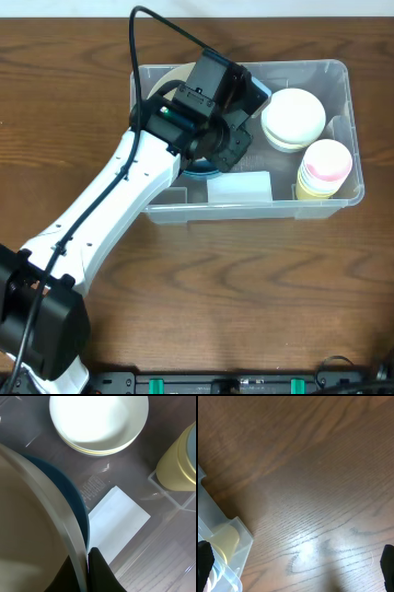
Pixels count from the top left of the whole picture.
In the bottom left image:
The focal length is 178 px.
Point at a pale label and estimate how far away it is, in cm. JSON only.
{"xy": [117, 524], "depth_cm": 27.0}
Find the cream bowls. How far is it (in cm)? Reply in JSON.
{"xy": [99, 423], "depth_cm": 26.8}
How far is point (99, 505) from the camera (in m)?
0.273
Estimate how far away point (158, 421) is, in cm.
29.1
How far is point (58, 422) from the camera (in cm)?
21.8
